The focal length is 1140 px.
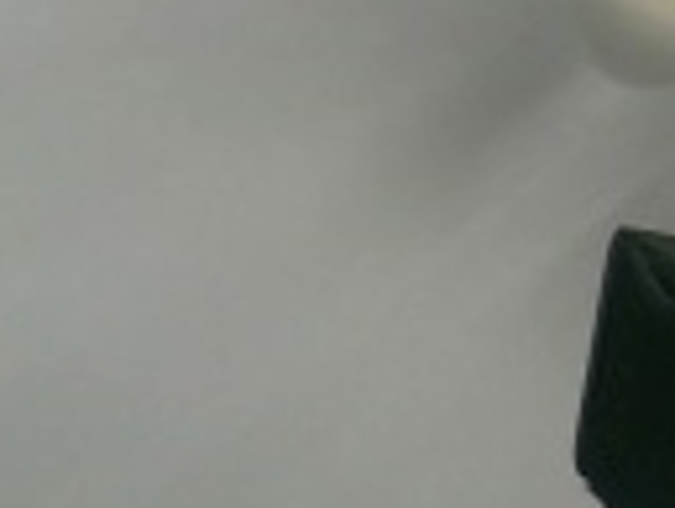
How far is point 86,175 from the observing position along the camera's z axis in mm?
233

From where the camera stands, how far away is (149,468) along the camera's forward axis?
7.66 inches

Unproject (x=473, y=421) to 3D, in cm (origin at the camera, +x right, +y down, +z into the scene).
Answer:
(2.5, 3.2, 22.2)

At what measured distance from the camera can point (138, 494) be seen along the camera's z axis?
191 millimetres

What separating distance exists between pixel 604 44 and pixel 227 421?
0.303 ft

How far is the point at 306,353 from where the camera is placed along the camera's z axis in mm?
220

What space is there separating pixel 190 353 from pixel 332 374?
2.7 centimetres

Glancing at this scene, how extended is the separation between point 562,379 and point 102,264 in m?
0.094

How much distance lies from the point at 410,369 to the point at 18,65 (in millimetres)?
108

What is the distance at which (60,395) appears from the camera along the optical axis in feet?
0.652

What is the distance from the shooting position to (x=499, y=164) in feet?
0.888

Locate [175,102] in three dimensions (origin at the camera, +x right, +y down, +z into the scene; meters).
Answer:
(-0.037, -0.033, 0.254)

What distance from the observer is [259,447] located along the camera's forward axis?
0.670ft

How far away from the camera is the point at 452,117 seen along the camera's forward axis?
0.277 m

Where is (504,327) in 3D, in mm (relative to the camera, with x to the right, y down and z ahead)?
(33, 15, 240)

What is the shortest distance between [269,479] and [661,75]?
0.097m

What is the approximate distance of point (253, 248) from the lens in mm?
234
